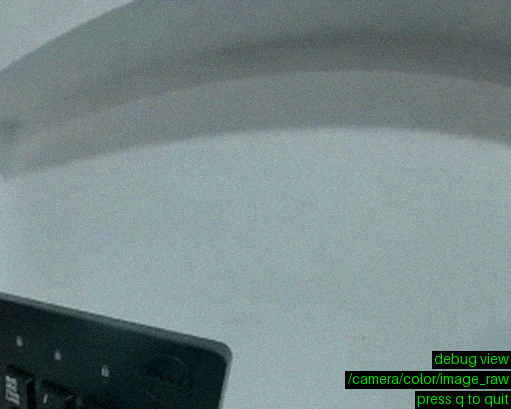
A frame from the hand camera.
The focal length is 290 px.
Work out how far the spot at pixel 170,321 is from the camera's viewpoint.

0.425 m or so.

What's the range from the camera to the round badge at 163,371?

Looks like 0.064 m.

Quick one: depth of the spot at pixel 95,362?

The camera is 0.064 m from the spot at pixel 95,362.

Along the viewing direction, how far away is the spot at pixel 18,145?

Estimated at 0.561 m.

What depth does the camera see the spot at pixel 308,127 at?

0.462 m from the camera.

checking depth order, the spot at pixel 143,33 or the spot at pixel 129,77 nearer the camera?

That would be the spot at pixel 143,33.

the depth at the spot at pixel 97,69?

0.488 m.

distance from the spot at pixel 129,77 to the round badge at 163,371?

I'd say 0.585 m.

